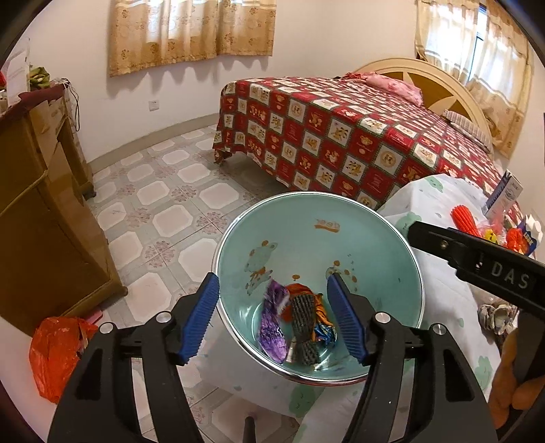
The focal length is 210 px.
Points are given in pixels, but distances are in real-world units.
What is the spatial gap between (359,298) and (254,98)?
0.974 m

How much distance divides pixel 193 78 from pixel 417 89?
219.3cm

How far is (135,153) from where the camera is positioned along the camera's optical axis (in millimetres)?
1396

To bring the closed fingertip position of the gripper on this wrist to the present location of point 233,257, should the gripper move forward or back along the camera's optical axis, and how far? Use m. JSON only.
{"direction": "forward", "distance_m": 0.095}

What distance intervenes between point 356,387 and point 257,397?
0.184 meters

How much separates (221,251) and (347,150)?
0.625 metres

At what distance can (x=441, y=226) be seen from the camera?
0.236m

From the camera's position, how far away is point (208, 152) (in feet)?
4.736

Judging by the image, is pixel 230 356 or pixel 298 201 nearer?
pixel 298 201

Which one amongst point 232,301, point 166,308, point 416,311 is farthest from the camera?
point 166,308

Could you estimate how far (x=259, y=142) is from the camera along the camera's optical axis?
971 mm

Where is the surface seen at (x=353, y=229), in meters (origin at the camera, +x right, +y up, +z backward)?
(0.112, -0.007, -0.277)

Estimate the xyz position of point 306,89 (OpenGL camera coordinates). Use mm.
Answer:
(151, 602, -793)

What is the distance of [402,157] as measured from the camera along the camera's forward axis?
0.526 metres

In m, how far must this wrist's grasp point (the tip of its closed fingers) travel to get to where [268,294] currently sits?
0.243

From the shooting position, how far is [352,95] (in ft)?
2.940

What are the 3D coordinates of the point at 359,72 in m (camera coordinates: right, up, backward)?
(1.045, 1.831, -1.897)

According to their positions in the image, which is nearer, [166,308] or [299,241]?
[299,241]

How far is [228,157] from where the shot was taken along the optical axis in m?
1.304

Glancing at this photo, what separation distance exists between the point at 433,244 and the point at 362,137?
23.54 inches

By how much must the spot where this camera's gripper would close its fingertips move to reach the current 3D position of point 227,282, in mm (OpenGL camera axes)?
(-45, -24, -73)

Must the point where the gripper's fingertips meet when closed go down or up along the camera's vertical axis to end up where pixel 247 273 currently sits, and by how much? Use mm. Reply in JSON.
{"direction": "down", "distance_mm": 35}

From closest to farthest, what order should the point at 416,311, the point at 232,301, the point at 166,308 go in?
the point at 416,311, the point at 232,301, the point at 166,308

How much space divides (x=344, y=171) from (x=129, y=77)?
5.213 feet

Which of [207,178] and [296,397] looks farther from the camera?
[207,178]

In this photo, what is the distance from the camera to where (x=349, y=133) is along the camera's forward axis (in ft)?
2.040

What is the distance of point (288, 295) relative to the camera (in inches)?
13.63
